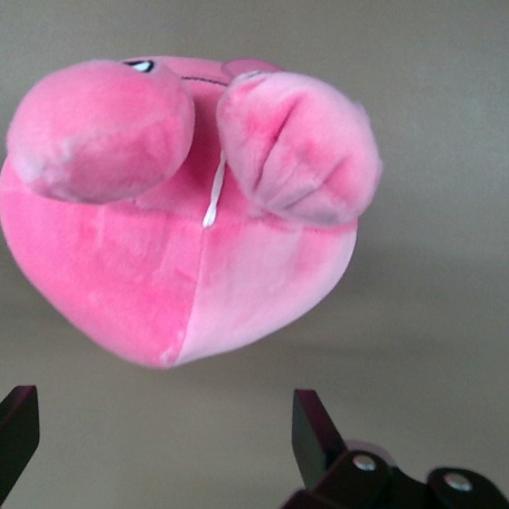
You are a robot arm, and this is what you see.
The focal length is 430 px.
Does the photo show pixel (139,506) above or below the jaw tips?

below

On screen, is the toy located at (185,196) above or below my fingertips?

above

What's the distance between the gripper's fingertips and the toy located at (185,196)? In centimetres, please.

7.7

